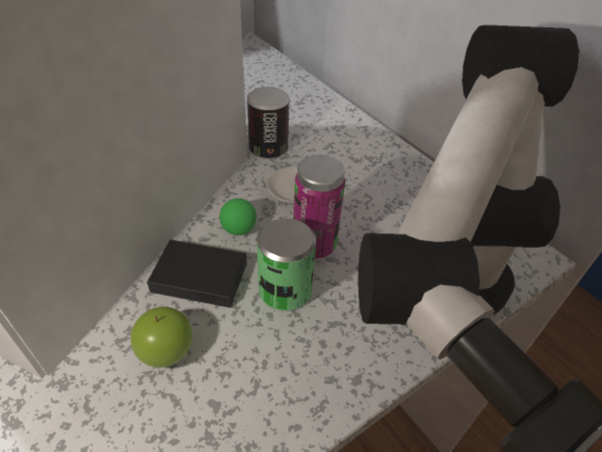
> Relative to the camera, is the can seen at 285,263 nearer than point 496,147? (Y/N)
N
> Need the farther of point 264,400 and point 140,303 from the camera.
point 140,303
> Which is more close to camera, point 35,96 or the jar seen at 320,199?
point 35,96
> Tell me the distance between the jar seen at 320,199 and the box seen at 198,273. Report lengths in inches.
7.7
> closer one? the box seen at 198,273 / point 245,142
box seen at 198,273
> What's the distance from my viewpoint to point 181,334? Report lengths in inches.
21.5
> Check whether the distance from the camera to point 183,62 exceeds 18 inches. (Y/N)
Y
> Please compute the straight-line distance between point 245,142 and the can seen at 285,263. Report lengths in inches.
13.6
